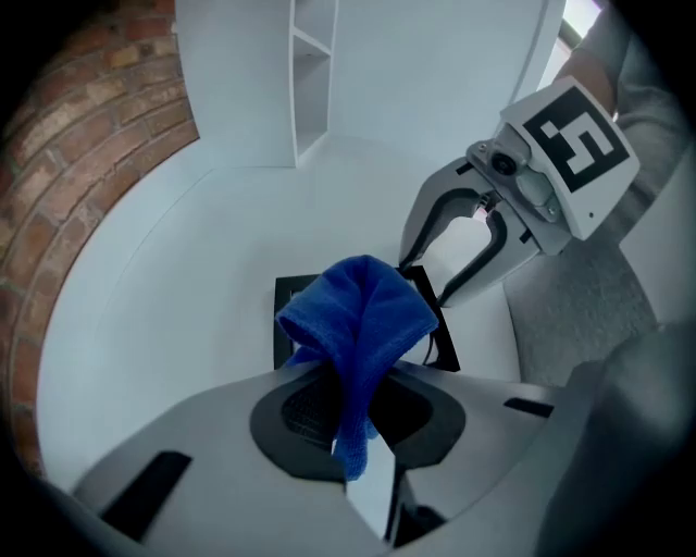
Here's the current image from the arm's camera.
- I'd like the distance from the camera to the point at x=199, y=322. Give it in m.
- 0.122 m
- depth of the point at x=333, y=174 relative to the point at x=331, y=219, how much more
Give it in m.
- 0.068 m
- does the camera sit more than 0.13 m from the point at x=262, y=164
- Yes
- For this image, determine the depth of the point at x=429, y=132. Give it in m.
- 0.371 m
- Check if the point at x=483, y=373 is closer to camera than the point at x=358, y=193.
- Yes
- Estimate the true distance between the point at x=333, y=174 and the point at x=262, y=164. Give it in m.
- 0.158 m
- Let me check the distance from the point at x=199, y=322 to the point at x=358, y=193. Give it in m.
- 0.267 m
